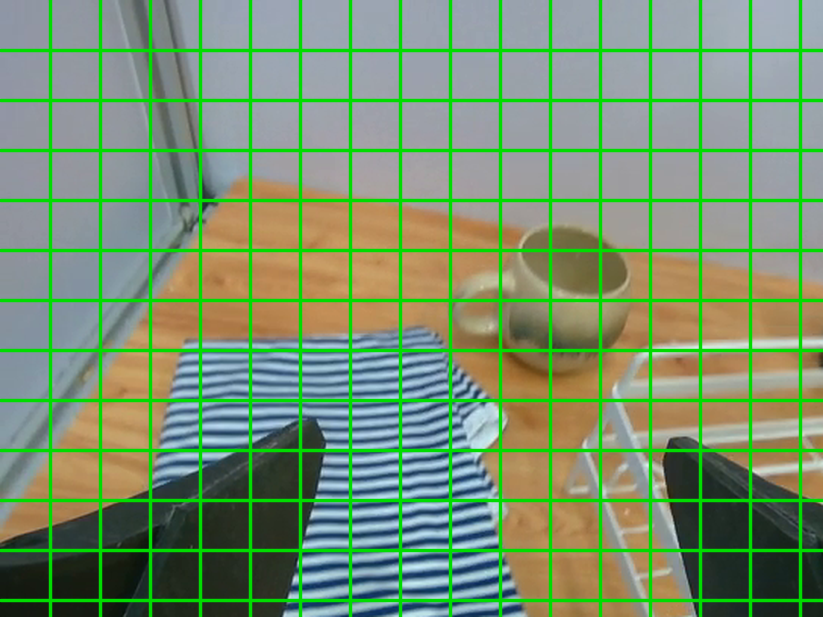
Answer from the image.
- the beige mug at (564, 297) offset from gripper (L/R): 43 millimeters to the right
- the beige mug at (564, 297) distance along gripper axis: 210 millimeters
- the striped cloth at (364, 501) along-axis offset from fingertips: 85 millimeters
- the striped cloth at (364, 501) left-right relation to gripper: Left
